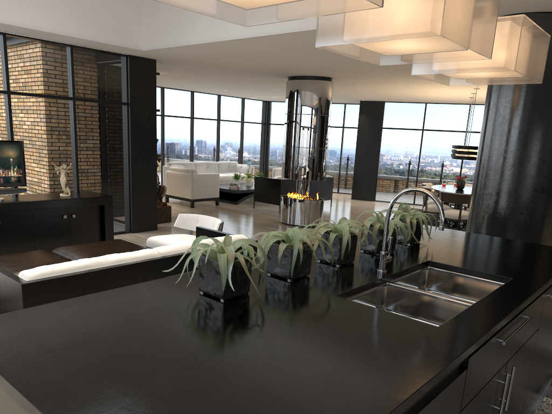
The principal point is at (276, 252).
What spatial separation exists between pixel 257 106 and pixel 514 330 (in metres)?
14.1

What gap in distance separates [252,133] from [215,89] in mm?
3169

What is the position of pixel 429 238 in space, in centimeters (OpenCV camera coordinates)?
(102, -9, 314)

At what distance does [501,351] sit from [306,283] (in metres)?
0.80

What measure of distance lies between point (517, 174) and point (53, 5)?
5503mm

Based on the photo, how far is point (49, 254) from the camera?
4509mm

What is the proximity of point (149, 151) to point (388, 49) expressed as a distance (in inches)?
244

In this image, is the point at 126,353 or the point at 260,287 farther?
the point at 260,287

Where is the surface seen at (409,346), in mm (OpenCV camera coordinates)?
(410, 289, 1457)

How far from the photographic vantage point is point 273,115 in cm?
1536

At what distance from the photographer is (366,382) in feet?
4.03

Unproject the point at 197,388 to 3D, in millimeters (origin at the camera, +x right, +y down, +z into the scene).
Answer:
(-192, 331, 1154)

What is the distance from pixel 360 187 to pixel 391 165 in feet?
3.43

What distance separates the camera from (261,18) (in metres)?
1.63

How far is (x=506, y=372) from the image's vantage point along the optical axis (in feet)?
6.41

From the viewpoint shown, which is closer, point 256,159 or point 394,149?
point 394,149

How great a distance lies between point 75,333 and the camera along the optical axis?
1421mm

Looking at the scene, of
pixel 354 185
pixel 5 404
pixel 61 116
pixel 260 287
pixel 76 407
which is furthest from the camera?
pixel 354 185

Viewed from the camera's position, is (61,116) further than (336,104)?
No

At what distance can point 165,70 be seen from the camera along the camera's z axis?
8858 mm

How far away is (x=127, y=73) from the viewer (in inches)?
284

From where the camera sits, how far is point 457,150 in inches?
359

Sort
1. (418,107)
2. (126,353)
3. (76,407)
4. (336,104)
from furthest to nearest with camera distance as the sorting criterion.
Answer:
(336,104) > (418,107) > (126,353) > (76,407)
